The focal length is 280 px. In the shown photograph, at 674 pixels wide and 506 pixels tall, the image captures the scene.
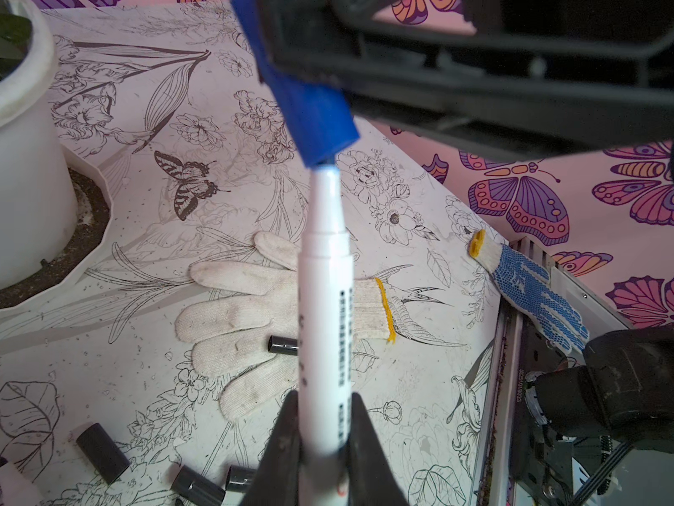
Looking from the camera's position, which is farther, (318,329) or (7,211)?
(7,211)

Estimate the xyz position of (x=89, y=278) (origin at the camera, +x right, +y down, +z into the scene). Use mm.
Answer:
(-202, 20, 221)

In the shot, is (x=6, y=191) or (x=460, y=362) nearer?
(x=6, y=191)

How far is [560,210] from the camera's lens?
52.4cm

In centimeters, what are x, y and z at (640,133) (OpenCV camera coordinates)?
(5.6, -2.0, 5.5)

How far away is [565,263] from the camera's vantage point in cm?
57.1

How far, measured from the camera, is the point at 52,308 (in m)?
0.202

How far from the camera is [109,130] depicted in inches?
11.54

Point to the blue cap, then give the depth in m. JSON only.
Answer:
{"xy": [314, 114], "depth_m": 0.057}

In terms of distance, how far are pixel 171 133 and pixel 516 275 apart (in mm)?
535

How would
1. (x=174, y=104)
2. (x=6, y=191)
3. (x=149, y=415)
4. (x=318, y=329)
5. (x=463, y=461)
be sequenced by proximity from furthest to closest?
(x=174, y=104), (x=463, y=461), (x=149, y=415), (x=6, y=191), (x=318, y=329)

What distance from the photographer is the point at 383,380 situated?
0.295m

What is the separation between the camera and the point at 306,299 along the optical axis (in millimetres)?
65

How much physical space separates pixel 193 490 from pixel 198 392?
58 mm

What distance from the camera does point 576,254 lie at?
0.552 metres

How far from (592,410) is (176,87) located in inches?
23.27

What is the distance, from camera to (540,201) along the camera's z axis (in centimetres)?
53.0

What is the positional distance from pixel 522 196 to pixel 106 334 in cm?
63.3

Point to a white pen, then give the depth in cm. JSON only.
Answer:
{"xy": [325, 271], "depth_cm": 6.4}
